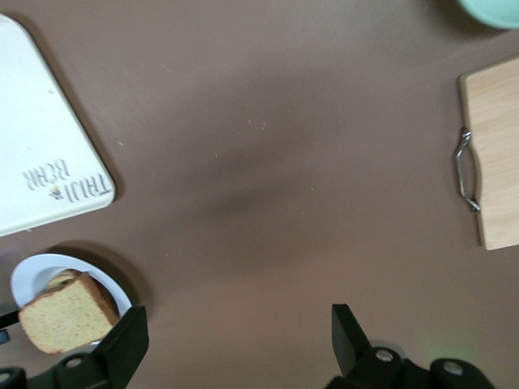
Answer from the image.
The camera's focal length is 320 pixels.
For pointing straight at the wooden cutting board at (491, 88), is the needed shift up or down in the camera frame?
up
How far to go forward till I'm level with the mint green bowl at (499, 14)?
14.8 cm
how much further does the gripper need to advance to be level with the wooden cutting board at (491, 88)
18.7 cm
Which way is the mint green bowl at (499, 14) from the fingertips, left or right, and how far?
right by 23.3 cm
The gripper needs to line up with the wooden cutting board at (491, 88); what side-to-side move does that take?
right by 26.0 cm
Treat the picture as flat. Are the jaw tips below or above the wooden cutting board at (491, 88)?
below
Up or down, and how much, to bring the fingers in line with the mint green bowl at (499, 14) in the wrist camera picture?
up by 21.2 cm
